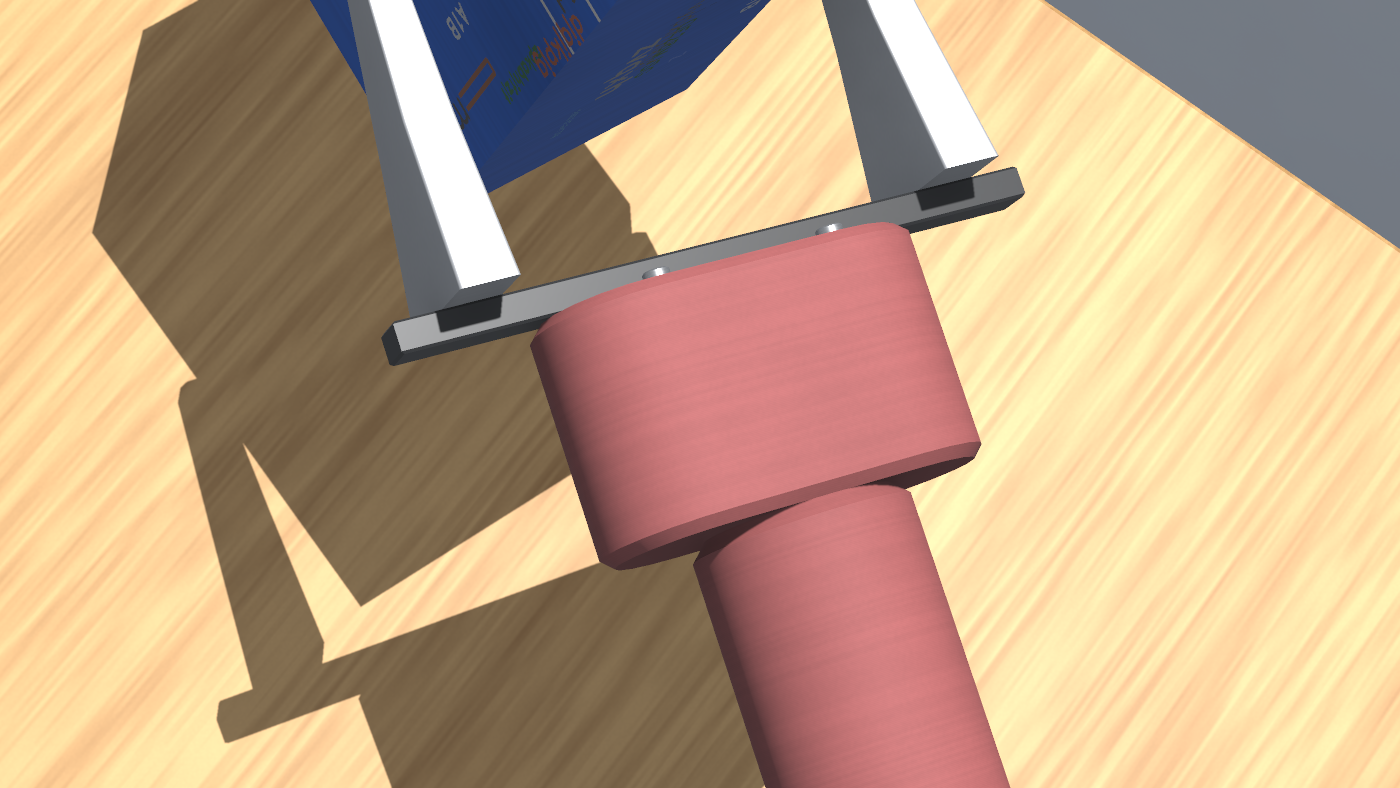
**Let me know the depth of pixel (x=802, y=207). Roughly is fine.**
690 mm

**Measured from the camera, is pixel (x=476, y=655) farther than pixel (x=955, y=776)?**
yep

**From where this photo was taken, how far away is pixel (x=966, y=223)? Roughly is fine.**
693 mm

**Quick one: depth of pixel (x=809, y=65)? Roughly is fine.**
701 mm

**How far off is pixel (x=884, y=686) from whoever took this picture? Roughly is fine.**
519 mm

**Now find how far pixel (x=802, y=207) is from pixel (x=884, y=686). Roughly is fine.**
194 mm

